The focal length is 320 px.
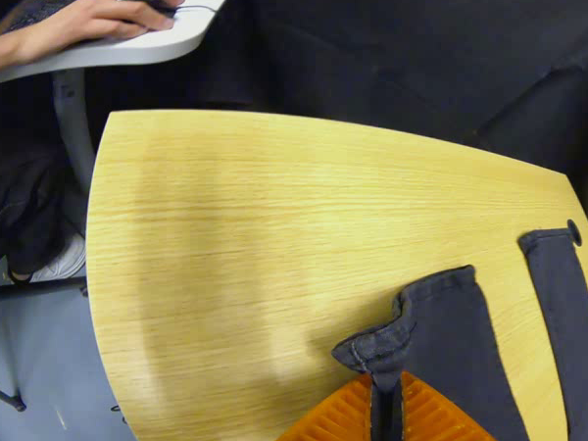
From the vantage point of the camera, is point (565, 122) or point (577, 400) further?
point (565, 122)

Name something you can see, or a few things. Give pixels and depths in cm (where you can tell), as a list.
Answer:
- light wooden table [258, 227]: 17.9 cm
- white desk [159, 40]

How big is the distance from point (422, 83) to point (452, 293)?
1.991 ft

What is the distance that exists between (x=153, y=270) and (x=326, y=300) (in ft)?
0.32

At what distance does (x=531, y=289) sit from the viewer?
0.25m

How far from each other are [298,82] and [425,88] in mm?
297

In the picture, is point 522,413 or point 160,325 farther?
point 522,413

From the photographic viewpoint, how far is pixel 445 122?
2.192 feet

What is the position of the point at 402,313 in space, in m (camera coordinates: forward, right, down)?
(0.166, 0.061, 0.061)

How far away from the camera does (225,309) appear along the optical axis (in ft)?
0.50

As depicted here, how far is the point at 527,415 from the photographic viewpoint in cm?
17.9

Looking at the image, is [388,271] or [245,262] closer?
[245,262]

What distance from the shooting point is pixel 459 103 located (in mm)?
615

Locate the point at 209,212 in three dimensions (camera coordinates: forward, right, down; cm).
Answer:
(17.3, -4.8, -0.6)

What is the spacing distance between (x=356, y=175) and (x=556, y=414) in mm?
365

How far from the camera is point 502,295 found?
231 mm

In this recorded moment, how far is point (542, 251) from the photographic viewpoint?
27.5 centimetres

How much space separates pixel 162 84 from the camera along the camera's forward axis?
73.8cm
